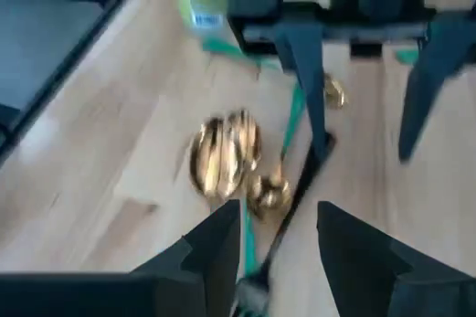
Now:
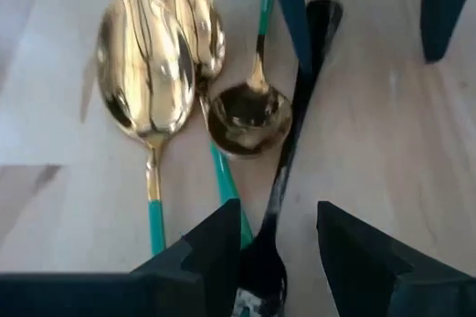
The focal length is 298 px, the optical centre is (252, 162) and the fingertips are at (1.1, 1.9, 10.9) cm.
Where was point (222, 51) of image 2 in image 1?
[259, 157]
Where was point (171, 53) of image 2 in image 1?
[233, 157]
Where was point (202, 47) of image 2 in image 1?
[248, 153]
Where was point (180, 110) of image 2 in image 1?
[232, 184]
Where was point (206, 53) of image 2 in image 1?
[250, 157]
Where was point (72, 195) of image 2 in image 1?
[162, 225]
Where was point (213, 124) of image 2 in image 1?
[248, 199]
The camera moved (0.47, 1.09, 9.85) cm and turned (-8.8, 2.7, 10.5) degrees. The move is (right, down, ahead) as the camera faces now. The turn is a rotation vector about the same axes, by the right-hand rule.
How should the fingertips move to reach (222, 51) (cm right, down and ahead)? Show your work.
Same point in image 1: (259, 157)
Lens distortion: small
Corrected for the turn = (259, 157) rotated by (8.8, -2.7, -10.5) degrees = (240, 111)
Parallax in y = 111 - 51 = 60 px
Pixels from centre = 111 - 162 = -51 px
Depth = (focal length * move down - pixels from centre * move ahead) / parallax = (298 * 1.09 - (-51) * 9.85) / 60 = (324.82 - (-502.35)) / 60 = 827.17 / 60 = 13.8 cm
Right of the camera = (x - centre x) * depth / focal length = (222 - 252) * 13.8 / 298 = -1.4 cm
Down from the camera = (y - centre y) * depth / focal length = (51 - 162) * 13.8 / 298 = -5.1 cm
Offset = (right, down, depth) - fingertips = (-1.4, -5.1, 13.8) - (1.1, 1.9, 10.9) = (-2.5, -7.0, 2.9) cm
Is that point where the fingertips would close? no
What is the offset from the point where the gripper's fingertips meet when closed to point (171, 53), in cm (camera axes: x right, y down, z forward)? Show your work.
Same point in image 1: (233, 157)
Lens distortion: small
Corrected for the turn = (233, 157) rotated by (8.8, -2.7, -10.5) degrees = (214, 116)
Parallax in y = 116 - 53 = 63 px
Pixels from centre = 116 - 162 = -46 px
Depth = (focal length * move down - pixels from centre * move ahead) / parallax = (298 * 1.09 - (-46) * 9.85) / 63 = (324.82 - (-453.1)) / 63 = 777.92 / 63 = 12.3 cm
Right of the camera = (x - centre x) * depth / focal length = (171 - 252) * 12.3 / 298 = -3.3 cm
Down from the camera = (y - centre y) * depth / focal length = (53 - 162) * 12.3 / 298 = -4.5 cm
Offset = (right, down, depth) - fingertips = (-3.3, -4.5, 12.3) - (1.1, 1.9, 10.9) = (-4.4, -6.4, 1.4) cm
Is that point where the fingertips would close? no
